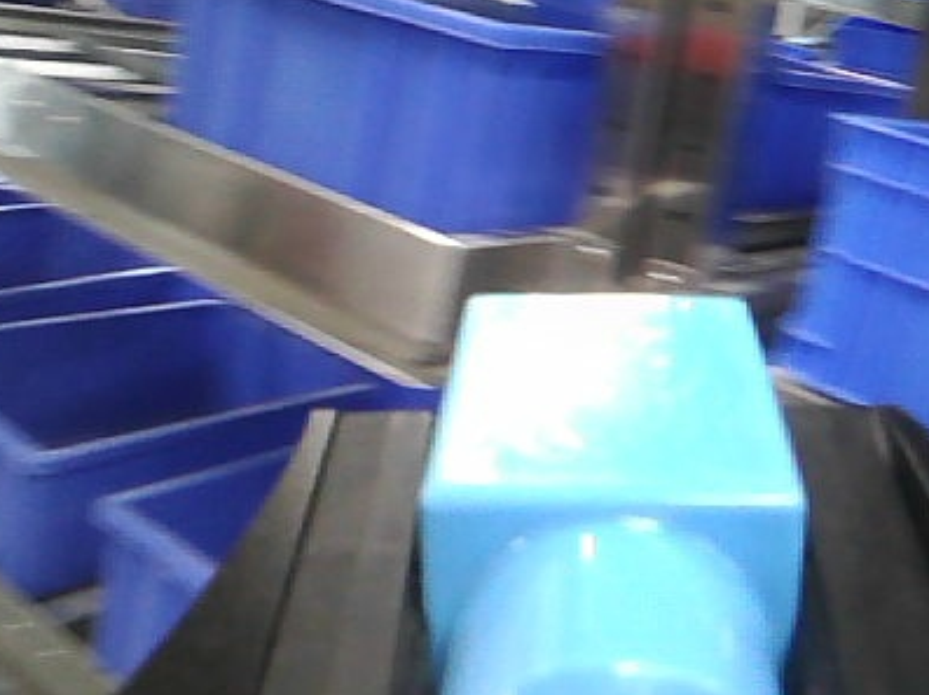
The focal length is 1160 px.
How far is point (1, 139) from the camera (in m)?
1.056
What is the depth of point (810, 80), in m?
1.089
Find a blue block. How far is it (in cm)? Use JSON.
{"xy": [614, 473], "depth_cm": 9.6}
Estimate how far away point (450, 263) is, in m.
0.777
